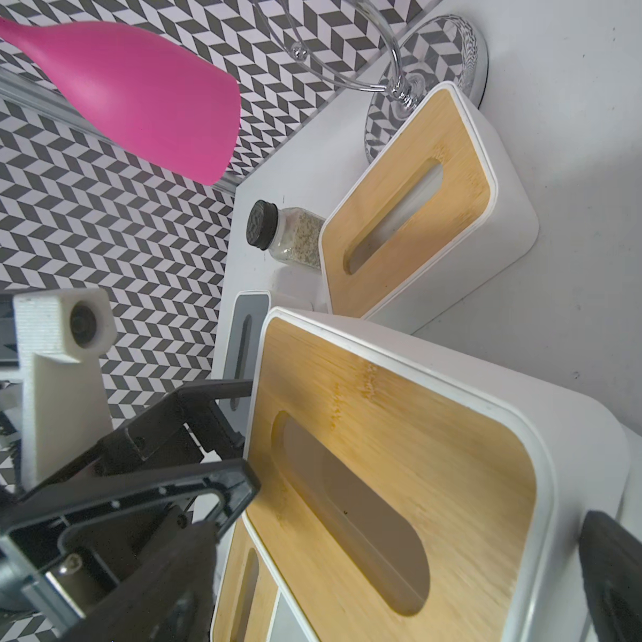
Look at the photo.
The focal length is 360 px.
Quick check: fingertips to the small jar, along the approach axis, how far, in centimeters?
28.1
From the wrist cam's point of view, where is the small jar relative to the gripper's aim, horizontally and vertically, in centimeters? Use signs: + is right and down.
-8.8, -1.6
